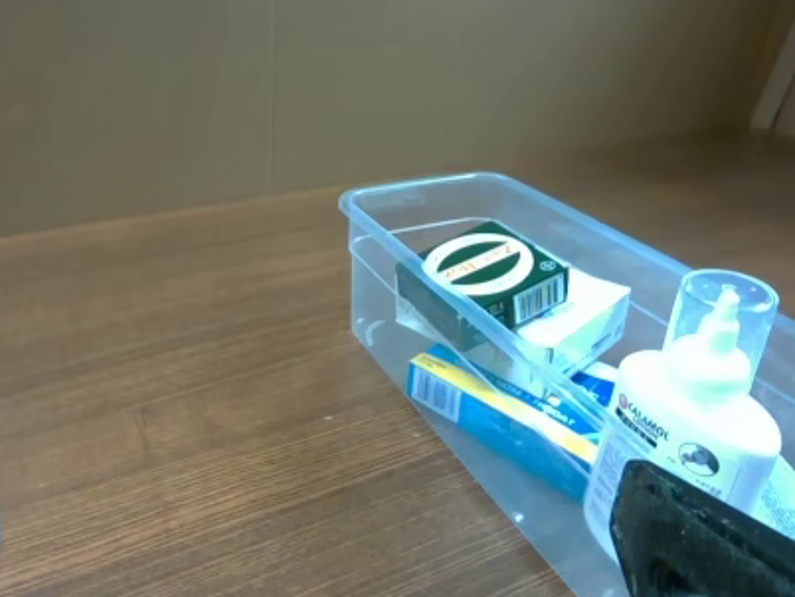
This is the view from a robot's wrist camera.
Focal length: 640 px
Tell me the sideways offset of the bottle relative to the end effector. (Unit: m)

0.139 m to the right

can u tell if the green Zam-Buk box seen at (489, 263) is left or right of gripper

Right

How far does the hand need to go straight ahead to be even with the green Zam-Buk box? (Unit: m)

Around 0.230 m

